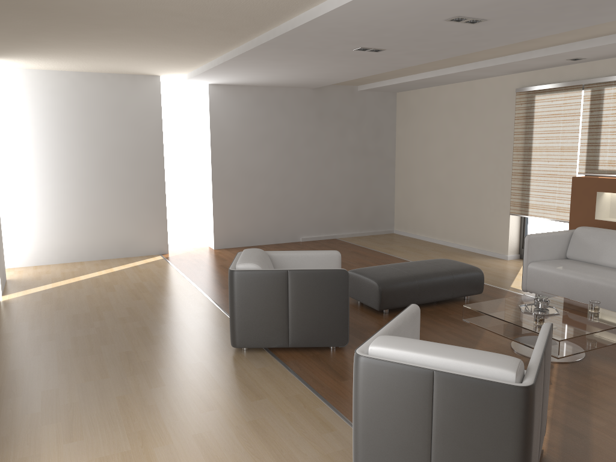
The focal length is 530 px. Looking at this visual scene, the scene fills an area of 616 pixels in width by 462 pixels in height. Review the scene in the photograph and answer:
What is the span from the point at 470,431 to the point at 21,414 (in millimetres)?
2596

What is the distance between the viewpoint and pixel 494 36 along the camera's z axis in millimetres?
4687

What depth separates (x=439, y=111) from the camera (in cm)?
846

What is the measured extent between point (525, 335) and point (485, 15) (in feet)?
7.67

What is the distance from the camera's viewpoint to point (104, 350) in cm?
419

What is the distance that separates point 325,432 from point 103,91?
606 cm

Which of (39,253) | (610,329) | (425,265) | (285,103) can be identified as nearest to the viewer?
(610,329)

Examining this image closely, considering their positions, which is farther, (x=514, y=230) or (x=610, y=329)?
(x=514, y=230)

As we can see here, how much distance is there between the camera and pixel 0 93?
680 centimetres

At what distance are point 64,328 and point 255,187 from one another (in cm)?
429

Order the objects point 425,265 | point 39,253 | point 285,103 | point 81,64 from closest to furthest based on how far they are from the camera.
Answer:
point 425,265
point 81,64
point 39,253
point 285,103

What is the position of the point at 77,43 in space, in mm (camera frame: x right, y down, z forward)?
(-2258, -1845, 5235)

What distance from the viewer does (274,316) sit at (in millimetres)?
4035

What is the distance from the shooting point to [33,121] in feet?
23.0

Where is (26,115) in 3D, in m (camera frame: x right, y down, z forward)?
(-3.67, -1.51, 6.95)

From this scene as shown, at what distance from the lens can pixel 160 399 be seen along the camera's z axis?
3.36 m

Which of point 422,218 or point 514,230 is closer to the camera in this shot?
point 514,230

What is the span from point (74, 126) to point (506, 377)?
6.77 m

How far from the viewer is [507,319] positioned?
12.9 feet

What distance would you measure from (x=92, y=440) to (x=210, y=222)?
5.65m

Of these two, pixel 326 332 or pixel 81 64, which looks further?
pixel 81 64

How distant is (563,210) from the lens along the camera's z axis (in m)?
6.54

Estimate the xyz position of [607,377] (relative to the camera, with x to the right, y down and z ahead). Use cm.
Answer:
(204, 100, 363)
